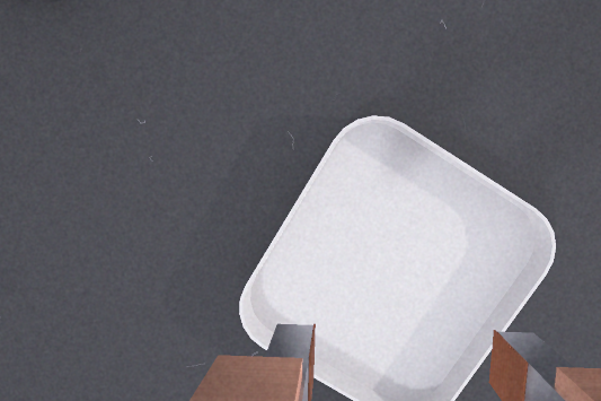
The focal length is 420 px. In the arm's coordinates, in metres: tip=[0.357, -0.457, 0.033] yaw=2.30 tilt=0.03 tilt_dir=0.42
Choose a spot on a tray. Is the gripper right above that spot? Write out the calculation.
Tray: pixel (398, 270)
Going straight down, the gripper lands at: (376, 269)
Error right in the picture ≈ 0.015 m
Error up in the picture ≈ 0.000 m
Picture right, in the arm's axes = (cos(yaw), sin(yaw)) = (cos(2.30), sin(2.30)) = (-0.666, 0.746)
Picture up, in the arm's axes = (-sin(yaw), cos(yaw)) = (-0.746, -0.666)
Move = error right × picture right + error up × picture up = 0.015 × (-0.666, 0.746) + 0.000 × (-0.746, -0.666) = (-0.010, 0.011) m
Goal = tip + move = (0.357, -0.457) + (-0.010, 0.011) = (0.347, -0.446) m
Distance to move = √((-0.010)² + 0.011²) = 0.015 m
Lined up (within 0.02 m)? 0.015 < 0.02, so yes
